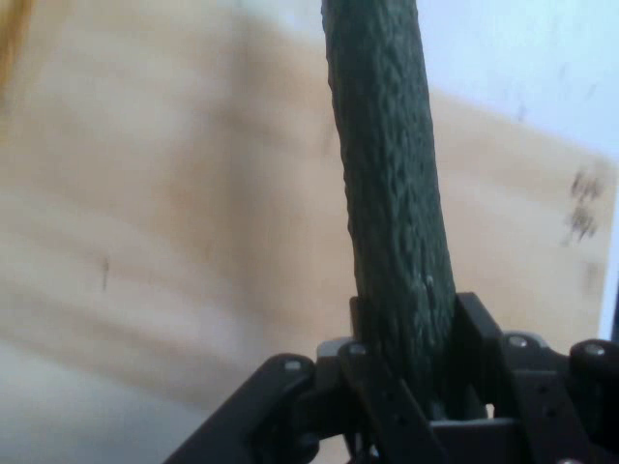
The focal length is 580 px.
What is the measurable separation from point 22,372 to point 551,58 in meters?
0.358

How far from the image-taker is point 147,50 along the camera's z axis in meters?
0.326

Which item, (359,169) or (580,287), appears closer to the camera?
(359,169)

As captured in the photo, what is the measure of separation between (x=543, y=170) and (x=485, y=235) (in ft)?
0.199

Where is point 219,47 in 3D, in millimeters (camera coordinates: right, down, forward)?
(-52, -105, 337)

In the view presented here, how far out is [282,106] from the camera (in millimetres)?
335

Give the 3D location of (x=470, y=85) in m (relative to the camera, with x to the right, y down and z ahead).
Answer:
(0.100, -0.091, 0.366)

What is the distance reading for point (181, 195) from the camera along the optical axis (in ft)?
1.007

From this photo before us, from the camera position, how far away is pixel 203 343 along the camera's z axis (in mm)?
288

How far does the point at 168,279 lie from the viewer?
293mm

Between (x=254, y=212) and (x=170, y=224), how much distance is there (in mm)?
44

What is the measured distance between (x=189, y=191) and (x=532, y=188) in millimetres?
202

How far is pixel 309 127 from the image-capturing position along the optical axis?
13.17 inches

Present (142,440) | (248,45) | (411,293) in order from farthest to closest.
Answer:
(248,45) → (142,440) → (411,293)

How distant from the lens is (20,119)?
300 millimetres

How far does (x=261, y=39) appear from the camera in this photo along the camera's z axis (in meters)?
0.344

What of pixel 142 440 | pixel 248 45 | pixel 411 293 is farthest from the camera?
pixel 248 45

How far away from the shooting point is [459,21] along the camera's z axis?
38.0 cm

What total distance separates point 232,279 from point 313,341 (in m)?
0.052

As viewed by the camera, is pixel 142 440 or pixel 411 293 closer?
pixel 411 293

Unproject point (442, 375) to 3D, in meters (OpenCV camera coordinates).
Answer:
(0.034, 0.038, 0.153)

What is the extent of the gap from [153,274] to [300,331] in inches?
3.12

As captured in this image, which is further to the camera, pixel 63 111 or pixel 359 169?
pixel 63 111
